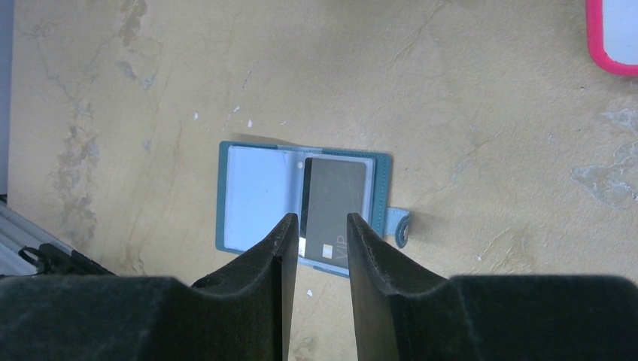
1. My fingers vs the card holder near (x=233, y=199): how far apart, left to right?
left 3.2 in
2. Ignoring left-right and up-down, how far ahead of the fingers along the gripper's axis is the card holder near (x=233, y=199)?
3.8 in
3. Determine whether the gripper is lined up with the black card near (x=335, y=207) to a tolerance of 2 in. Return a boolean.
false
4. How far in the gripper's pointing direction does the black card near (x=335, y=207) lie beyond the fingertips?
2.8 in
